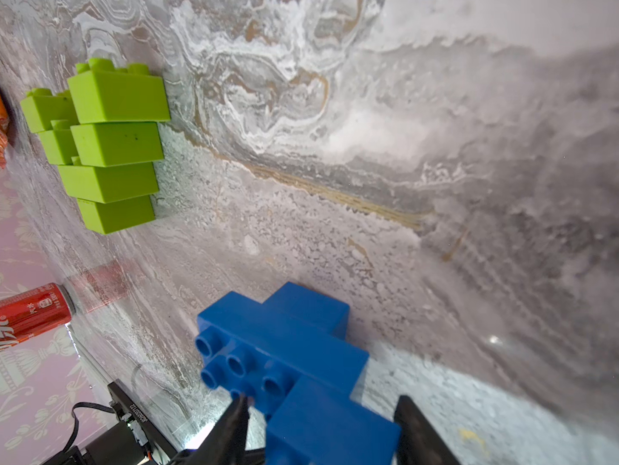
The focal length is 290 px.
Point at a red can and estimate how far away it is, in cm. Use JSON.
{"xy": [3, 323], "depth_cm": 40.3}
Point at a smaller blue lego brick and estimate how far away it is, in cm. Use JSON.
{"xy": [323, 431], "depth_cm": 7.7}
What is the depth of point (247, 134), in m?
0.125
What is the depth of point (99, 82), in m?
0.125
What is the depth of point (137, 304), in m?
0.282
